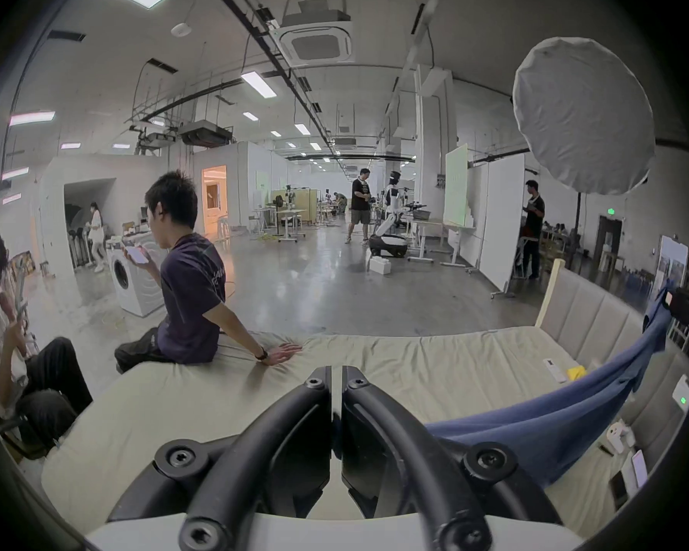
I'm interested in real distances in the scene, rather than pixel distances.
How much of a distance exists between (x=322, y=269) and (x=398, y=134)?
539.0 cm

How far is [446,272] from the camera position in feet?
10.458

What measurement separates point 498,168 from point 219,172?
735.1 cm

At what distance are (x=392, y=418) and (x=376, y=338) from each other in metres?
0.865

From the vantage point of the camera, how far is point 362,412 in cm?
7.1

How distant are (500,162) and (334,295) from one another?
9.417 feet

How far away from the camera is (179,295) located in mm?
546

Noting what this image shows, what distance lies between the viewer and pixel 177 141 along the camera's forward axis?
4660mm

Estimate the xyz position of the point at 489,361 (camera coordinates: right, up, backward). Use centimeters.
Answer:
(57.9, -34.1, -70.9)

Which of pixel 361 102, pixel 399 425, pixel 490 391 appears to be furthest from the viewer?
pixel 361 102

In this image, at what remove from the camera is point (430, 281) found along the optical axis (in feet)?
9.354

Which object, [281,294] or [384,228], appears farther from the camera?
[384,228]

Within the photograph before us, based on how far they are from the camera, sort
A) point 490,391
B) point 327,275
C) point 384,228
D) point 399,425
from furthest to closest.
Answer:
point 384,228
point 327,275
point 490,391
point 399,425

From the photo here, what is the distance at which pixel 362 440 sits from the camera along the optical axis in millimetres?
70

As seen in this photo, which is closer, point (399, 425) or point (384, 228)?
point (399, 425)

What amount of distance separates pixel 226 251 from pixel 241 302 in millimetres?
2649

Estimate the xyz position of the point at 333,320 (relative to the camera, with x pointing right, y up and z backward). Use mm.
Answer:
(-99, -412, -1970)

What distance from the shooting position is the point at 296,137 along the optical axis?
6.348 m

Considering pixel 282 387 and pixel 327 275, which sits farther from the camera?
pixel 327 275

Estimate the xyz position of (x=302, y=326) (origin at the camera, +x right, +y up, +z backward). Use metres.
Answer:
(-0.366, -0.448, -1.855)

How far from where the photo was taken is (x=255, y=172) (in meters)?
6.009

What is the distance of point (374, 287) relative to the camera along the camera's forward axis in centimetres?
267.0

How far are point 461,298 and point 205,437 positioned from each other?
8.525 ft
